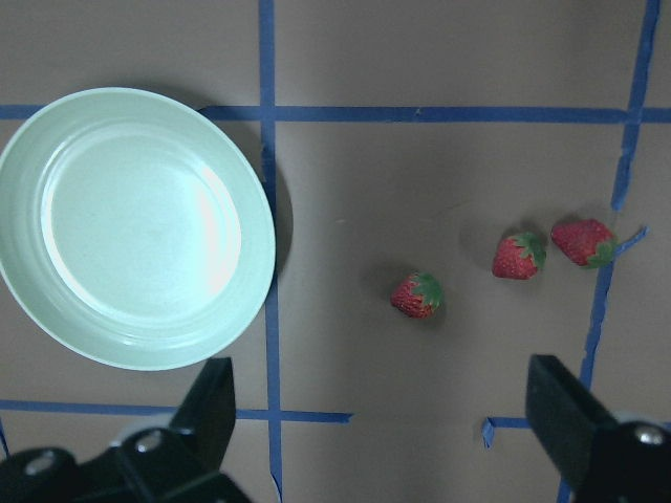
- After the wrist spins the camera 360 degrees about its viewing axis, where does the plate at pixel [138, 233] appear, left or right?
= left
- Would the plate at pixel [138, 233] survive a crop that discards the left half of the image?
= no
